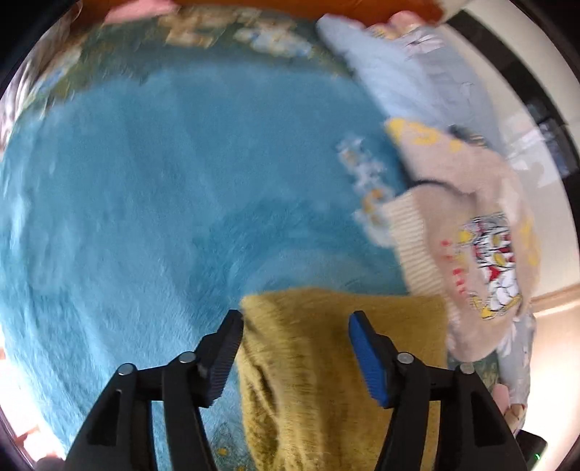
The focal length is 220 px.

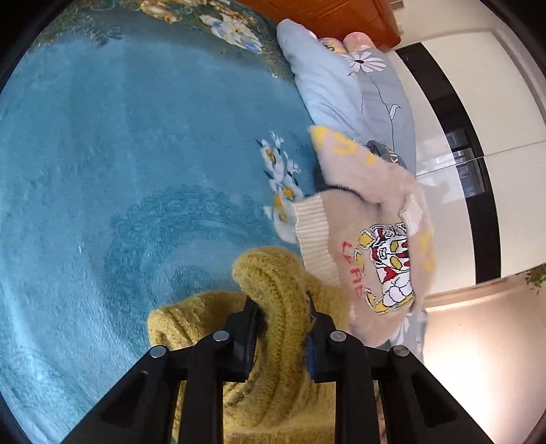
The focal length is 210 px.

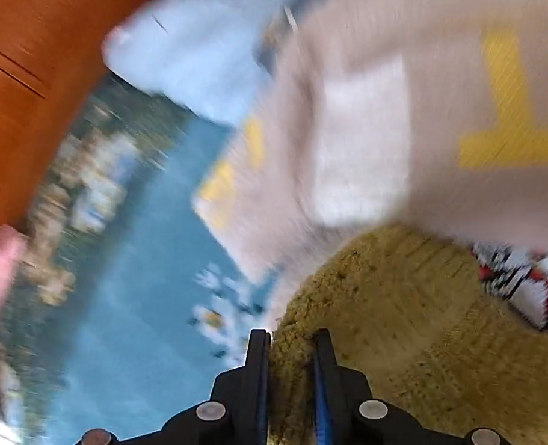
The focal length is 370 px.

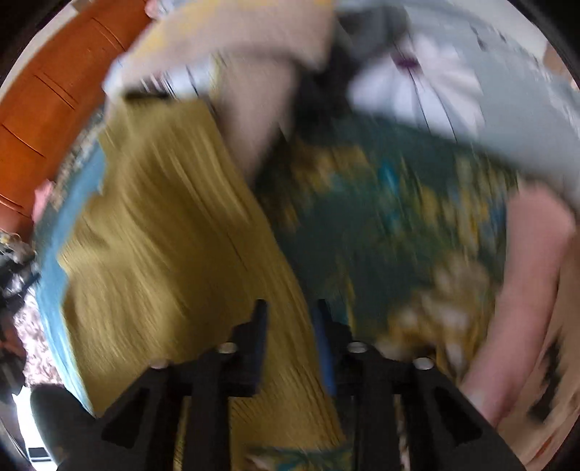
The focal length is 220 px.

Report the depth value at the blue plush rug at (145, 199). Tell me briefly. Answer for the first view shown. Estimated at 6.3 in.
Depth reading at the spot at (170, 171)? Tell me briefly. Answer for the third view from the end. Maybe 6.9 in.
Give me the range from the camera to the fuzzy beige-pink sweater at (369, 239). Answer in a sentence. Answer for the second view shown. The depth is 14.3 in.
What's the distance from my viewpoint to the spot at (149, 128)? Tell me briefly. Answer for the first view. Depth: 6.9 in.
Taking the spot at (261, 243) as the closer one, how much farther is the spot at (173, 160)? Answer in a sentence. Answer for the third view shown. The spot at (173, 160) is farther by 9.7 in.
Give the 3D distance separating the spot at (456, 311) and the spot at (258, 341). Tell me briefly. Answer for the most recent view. 6.8 in or so.
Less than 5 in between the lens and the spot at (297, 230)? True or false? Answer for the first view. false
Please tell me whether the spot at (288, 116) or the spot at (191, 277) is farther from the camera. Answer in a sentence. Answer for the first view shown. I'd go with the spot at (288, 116).
